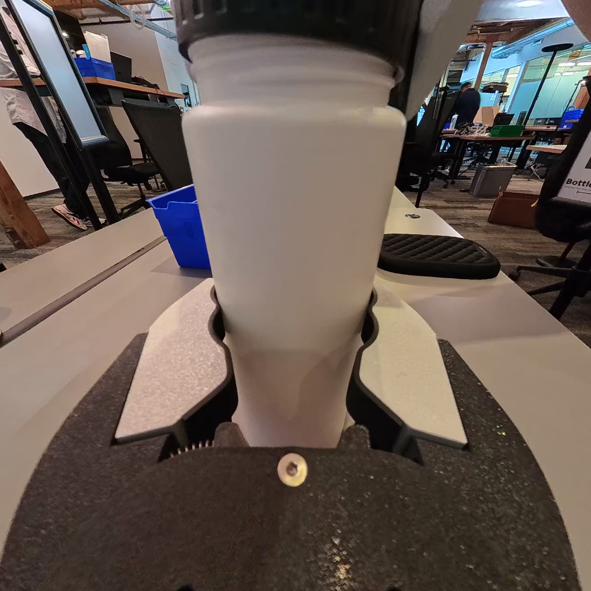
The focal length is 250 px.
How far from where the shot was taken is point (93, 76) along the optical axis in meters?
1.664

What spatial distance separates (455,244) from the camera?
41.3cm

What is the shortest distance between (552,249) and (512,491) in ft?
9.719

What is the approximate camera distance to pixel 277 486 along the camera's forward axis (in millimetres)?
47

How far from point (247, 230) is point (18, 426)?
0.248 meters

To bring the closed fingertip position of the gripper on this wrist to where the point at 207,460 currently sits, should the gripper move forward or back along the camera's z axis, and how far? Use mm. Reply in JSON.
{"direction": "back", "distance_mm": 94}

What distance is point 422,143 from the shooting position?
179.4 centimetres

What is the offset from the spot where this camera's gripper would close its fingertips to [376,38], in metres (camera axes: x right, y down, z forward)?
(0.019, -0.049, -0.090)

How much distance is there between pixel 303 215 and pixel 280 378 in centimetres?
7.0

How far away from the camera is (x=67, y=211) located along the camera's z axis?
2586 millimetres

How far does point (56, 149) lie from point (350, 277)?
210.0 centimetres

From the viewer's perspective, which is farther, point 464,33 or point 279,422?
point 279,422

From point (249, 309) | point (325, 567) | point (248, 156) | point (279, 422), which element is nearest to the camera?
point (325, 567)

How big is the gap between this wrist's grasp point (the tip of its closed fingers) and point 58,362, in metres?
0.249

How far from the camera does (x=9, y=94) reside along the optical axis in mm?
1961

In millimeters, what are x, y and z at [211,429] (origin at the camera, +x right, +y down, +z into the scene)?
(-24, 38, 70)

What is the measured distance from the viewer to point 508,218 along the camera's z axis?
2.543m

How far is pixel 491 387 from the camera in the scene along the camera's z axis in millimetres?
208

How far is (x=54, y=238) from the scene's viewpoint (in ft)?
8.137

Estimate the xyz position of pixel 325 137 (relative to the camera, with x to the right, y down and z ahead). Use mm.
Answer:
(7, -38, 60)

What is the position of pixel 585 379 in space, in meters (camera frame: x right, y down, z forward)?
(0.250, 0.073, 0.214)

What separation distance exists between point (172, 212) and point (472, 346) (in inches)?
15.14

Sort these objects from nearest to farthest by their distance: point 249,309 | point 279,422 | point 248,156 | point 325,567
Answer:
point 325,567 → point 248,156 → point 249,309 → point 279,422

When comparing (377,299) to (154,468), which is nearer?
(154,468)

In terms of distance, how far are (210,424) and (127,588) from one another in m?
0.034

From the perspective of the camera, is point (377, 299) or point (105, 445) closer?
point (105, 445)

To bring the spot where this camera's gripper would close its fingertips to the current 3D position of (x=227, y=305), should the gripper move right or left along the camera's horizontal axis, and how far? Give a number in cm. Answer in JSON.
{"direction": "left", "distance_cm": 2.6}
